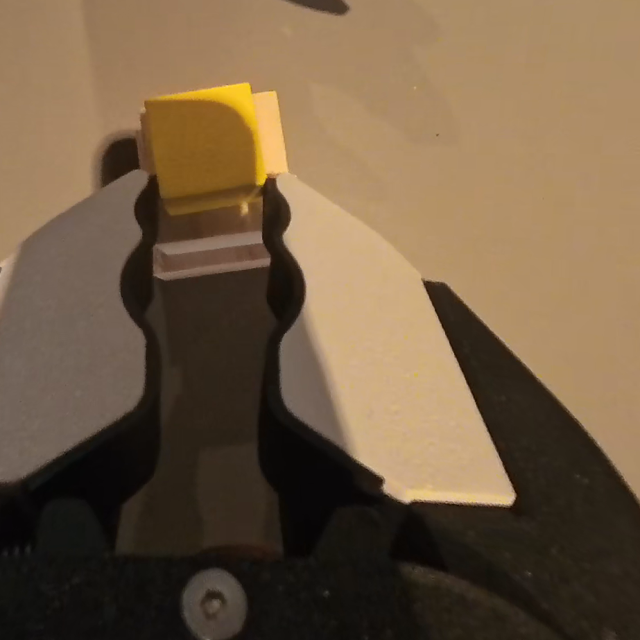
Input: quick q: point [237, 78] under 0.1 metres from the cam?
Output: No.
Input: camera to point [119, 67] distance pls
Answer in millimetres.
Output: ~219 millimetres.
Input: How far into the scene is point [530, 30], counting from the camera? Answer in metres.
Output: ~0.254 metres.
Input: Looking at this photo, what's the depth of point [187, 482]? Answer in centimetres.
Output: ~23.6 centimetres.
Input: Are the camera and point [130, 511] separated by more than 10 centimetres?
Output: Yes.
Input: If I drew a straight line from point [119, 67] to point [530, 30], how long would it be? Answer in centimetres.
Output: ~18.6 centimetres.
